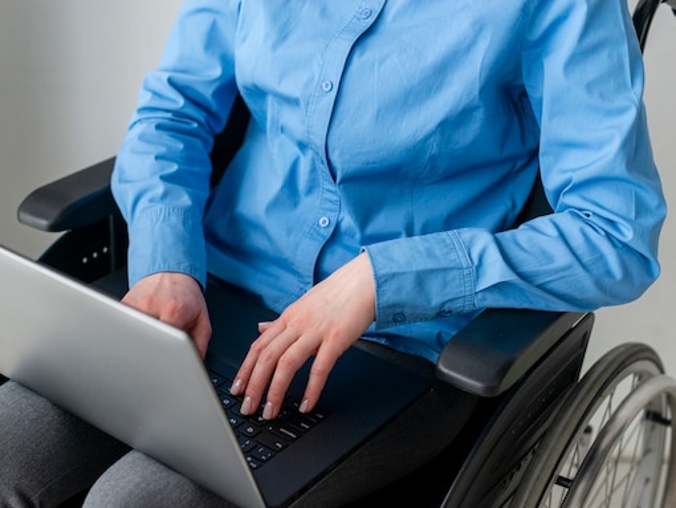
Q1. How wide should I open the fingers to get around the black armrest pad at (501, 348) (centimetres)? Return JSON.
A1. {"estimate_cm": 5.3}

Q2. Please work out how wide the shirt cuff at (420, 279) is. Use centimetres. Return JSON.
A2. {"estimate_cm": 7.1}

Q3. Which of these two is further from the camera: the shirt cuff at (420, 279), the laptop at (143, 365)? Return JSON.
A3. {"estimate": "shirt cuff"}

